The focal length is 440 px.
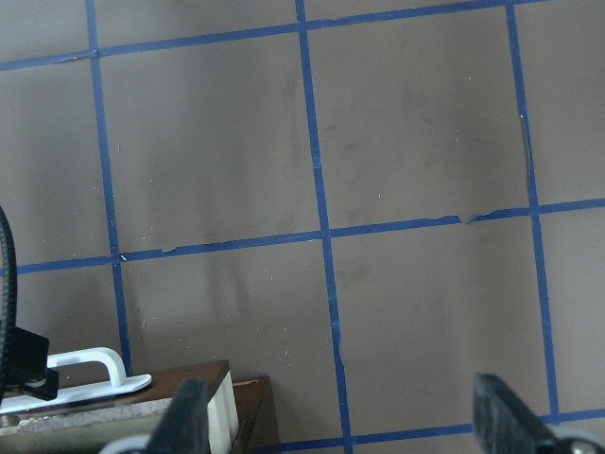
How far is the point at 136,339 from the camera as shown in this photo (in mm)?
501

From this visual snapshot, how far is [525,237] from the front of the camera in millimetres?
493

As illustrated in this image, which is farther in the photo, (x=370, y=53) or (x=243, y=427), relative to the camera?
(x=370, y=53)

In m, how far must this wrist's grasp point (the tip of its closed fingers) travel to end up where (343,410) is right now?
0.37

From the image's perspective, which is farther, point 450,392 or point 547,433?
point 450,392

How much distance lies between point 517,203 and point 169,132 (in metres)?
0.40

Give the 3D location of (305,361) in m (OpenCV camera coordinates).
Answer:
(0.002, 0.151, 0.497)

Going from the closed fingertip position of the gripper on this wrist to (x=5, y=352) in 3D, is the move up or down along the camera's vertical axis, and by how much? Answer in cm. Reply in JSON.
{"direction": "down", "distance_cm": 2.3}

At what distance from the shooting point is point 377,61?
1.622 ft

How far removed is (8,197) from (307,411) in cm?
42.1

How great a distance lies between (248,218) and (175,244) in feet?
0.29

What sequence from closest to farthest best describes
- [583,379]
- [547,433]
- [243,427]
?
[547,433]
[243,427]
[583,379]

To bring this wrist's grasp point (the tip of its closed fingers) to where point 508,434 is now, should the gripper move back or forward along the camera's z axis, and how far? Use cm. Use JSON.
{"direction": "back", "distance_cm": 4.1}

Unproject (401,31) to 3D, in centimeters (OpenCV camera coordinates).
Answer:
(11.0, -22.2, 49.4)

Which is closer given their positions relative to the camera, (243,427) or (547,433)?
(547,433)

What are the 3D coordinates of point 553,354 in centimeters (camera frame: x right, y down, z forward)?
(28.1, 14.1, 49.2)

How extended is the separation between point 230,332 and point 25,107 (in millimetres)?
349

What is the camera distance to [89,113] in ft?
1.64

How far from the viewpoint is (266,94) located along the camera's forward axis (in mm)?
497

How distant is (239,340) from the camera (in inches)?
19.64

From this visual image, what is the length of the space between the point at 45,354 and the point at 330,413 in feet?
0.99

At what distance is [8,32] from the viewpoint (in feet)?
1.65

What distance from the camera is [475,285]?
49.4 cm

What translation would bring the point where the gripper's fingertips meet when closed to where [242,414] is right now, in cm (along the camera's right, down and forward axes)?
(-6.8, 11.1, 23.8)

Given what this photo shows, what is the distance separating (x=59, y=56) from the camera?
50.1 cm

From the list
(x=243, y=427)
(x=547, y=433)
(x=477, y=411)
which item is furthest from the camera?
(x=243, y=427)

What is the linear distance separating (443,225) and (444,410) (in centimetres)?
20.8
